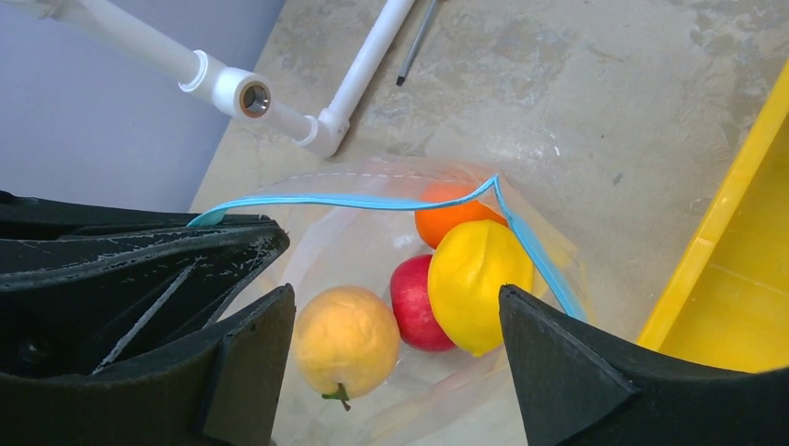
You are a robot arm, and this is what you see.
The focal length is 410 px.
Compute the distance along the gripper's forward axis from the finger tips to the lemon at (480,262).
Roughly 6.5 cm.
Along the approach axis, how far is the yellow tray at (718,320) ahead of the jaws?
5.6 cm.
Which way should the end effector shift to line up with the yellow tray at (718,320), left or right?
right
